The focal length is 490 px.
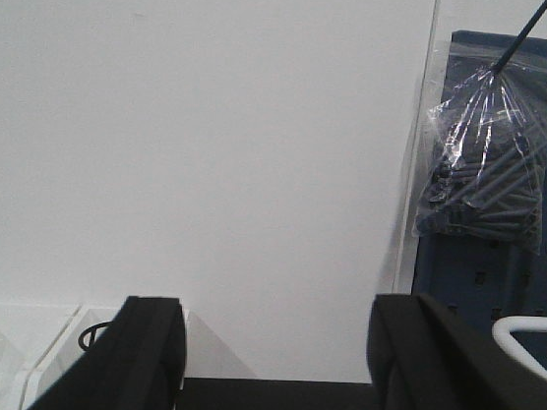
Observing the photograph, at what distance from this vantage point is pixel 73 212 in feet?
2.314

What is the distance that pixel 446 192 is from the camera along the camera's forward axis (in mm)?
642

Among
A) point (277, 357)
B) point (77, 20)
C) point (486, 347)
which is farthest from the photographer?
point (277, 357)

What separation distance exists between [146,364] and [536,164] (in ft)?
2.224

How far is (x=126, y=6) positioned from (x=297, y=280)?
45.9cm

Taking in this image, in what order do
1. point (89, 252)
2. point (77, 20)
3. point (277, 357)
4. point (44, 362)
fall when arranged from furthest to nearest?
1. point (277, 357)
2. point (89, 252)
3. point (77, 20)
4. point (44, 362)

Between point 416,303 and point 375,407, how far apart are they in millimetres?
709

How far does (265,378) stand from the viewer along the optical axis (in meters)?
0.785

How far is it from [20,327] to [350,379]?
51.3 cm

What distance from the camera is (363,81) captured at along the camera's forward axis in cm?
69.4

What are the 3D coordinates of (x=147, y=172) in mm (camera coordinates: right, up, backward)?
(-182, 47, -700)

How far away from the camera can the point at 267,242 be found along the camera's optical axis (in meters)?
0.736

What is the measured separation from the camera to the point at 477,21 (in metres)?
0.681

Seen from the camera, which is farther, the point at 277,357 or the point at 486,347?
the point at 277,357

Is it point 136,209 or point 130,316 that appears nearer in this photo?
point 130,316

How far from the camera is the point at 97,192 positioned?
2.300 ft

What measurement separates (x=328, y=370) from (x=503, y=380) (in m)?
0.754

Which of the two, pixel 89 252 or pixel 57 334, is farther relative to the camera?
pixel 89 252

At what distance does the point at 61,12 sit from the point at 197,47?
0.590ft

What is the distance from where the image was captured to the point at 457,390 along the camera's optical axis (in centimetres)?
8.3

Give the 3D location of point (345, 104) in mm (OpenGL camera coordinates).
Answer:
(104, 145, -699)

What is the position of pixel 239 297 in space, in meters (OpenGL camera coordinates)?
(-0.053, -0.143, -0.752)

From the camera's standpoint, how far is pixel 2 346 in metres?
0.723
